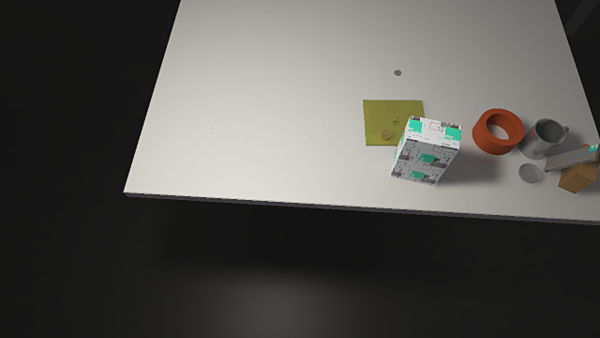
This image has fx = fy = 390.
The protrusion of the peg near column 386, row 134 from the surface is 0.012m.
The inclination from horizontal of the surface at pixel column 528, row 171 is 2 degrees.
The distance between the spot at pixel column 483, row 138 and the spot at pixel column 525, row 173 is 0.131m.
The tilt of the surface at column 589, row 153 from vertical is 25 degrees.
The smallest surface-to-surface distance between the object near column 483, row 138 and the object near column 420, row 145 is 0.125m.
